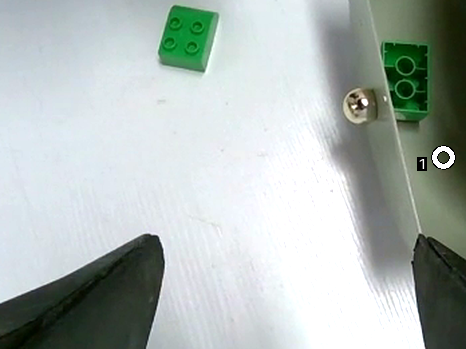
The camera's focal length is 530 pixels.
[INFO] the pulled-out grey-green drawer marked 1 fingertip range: 239 mm
